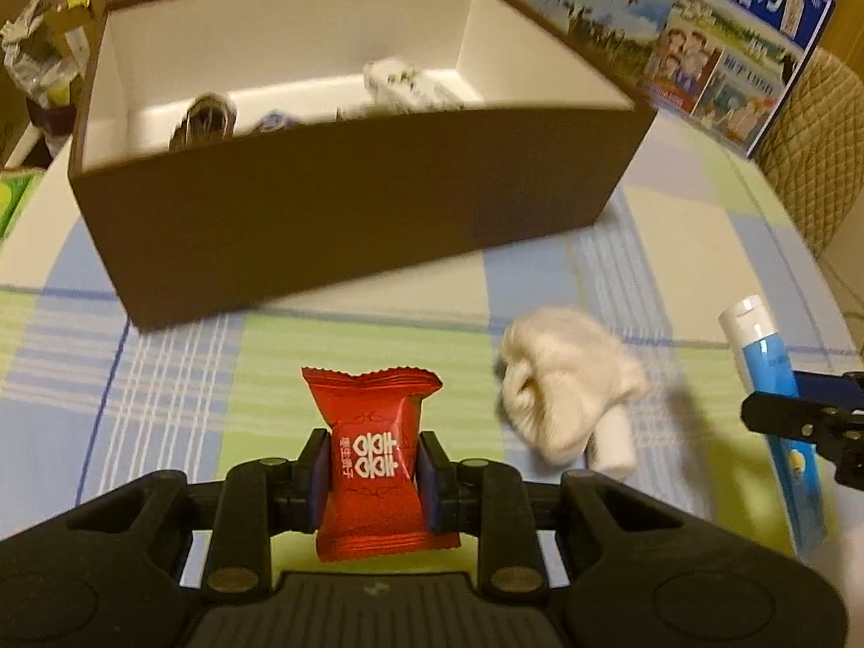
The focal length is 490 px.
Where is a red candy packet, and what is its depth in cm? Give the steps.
Pixel: (372, 414)
Edge pixels: (374, 372), (389, 554)
Size in the image = sqrt((389 - 374)**2 + (554 - 372)**2) = 183 px
Real size ~ 5.7 cm
Distance from the camera = focal length * real size / size in the image = 490 * 5.7 / 183 = 15.3 cm
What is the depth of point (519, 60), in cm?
37.5
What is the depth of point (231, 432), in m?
0.239
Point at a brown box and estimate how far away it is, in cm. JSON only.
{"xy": [199, 231], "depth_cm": 21.7}
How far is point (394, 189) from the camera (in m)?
0.245
